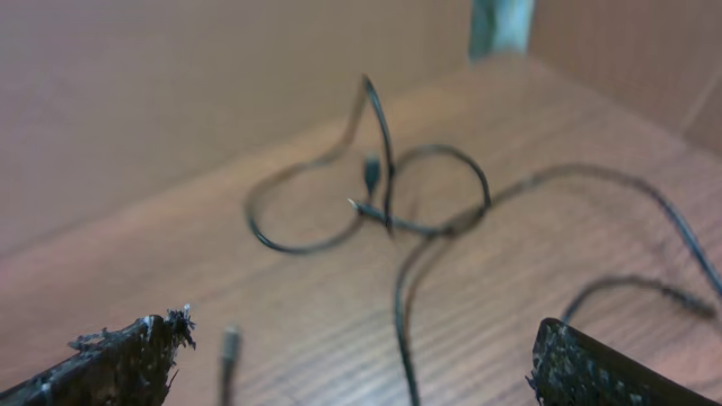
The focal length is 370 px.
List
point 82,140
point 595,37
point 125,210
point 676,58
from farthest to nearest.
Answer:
1. point 125,210
2. point 595,37
3. point 82,140
4. point 676,58

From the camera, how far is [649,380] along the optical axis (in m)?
0.062

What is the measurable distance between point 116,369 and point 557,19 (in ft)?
1.665

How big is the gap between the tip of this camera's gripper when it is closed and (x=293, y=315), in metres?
0.220

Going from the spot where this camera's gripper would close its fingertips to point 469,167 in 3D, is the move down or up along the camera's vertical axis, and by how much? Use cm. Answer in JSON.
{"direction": "up", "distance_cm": 6.9}

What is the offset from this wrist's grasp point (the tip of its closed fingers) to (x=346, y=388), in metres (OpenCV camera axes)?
(-0.007, 0.097, 0.162)

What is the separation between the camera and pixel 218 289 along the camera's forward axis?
0.329 m

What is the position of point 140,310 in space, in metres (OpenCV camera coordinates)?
(-0.196, 0.099, 0.327)

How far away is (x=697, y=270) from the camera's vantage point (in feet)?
0.879

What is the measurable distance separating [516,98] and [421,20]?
5.74 inches

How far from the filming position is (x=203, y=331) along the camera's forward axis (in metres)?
0.304

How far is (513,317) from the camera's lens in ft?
0.882

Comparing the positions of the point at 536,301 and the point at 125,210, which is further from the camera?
the point at 125,210

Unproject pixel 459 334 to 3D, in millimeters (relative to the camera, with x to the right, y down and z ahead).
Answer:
(75, 98, 268)

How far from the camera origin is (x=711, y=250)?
276 millimetres

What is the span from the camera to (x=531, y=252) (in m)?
0.300

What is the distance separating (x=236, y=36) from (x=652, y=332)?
423 mm

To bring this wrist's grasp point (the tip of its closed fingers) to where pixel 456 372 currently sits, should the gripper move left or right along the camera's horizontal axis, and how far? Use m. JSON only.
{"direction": "right", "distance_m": 0.068}

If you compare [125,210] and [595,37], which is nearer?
[595,37]

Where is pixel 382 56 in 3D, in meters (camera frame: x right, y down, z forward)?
(0.031, -0.175, 0.443)

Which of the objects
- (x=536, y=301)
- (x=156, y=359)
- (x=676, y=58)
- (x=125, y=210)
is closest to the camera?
(x=156, y=359)

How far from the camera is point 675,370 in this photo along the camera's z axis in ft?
0.756

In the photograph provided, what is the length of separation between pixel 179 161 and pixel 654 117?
50.7 cm

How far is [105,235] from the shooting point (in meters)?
0.399

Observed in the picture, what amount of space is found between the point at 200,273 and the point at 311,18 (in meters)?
0.279

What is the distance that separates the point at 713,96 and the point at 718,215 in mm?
105

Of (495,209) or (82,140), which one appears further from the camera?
(82,140)
